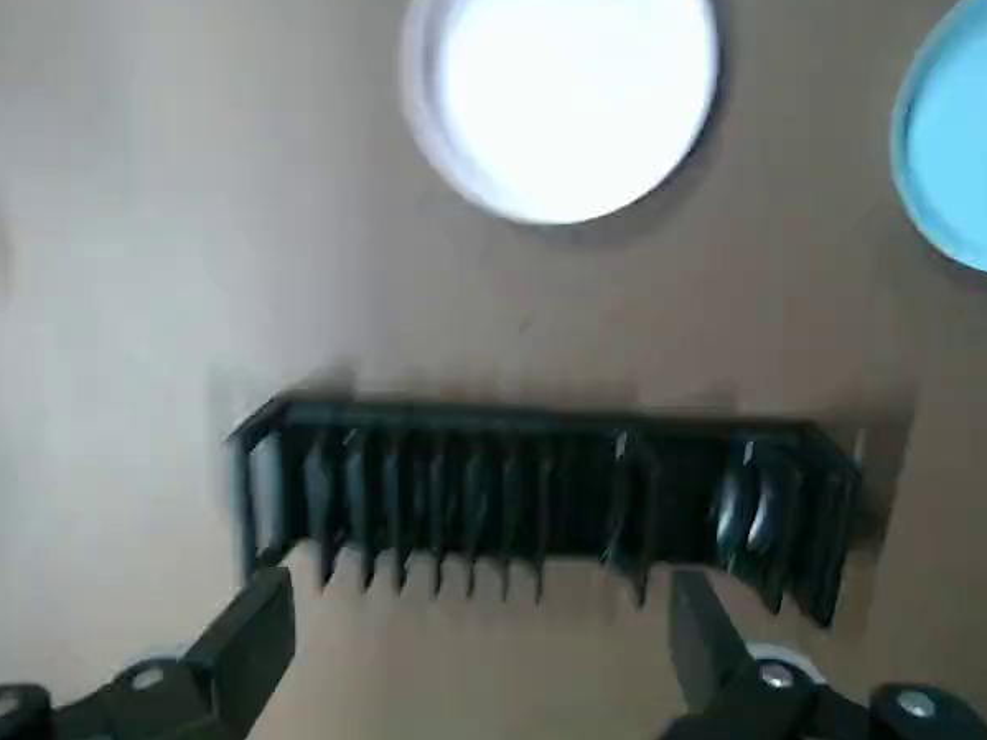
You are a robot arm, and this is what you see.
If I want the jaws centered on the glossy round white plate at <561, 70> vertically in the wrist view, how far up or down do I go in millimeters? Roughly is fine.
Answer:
204 millimeters up.
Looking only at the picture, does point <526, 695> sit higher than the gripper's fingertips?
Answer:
No.
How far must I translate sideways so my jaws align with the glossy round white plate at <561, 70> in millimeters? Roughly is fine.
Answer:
33 millimeters to the right.
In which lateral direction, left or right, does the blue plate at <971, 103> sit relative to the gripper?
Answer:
Right.
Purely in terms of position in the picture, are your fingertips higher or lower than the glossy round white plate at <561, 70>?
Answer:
Lower.
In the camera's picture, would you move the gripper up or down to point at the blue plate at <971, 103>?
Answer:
Up.
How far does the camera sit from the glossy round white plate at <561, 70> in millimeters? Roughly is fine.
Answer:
405 millimeters.
